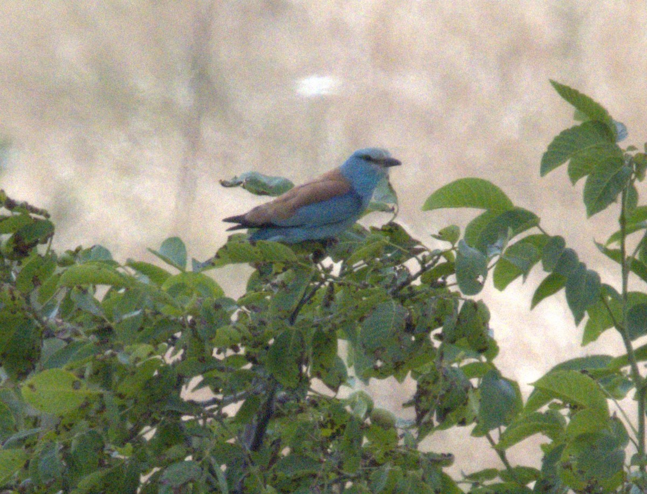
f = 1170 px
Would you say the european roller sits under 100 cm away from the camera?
no
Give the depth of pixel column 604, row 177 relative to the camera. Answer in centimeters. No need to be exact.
152
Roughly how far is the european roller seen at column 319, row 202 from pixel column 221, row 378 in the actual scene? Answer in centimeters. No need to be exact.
65
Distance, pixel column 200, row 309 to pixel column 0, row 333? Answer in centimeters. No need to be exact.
26
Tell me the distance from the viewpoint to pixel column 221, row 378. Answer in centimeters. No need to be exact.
147
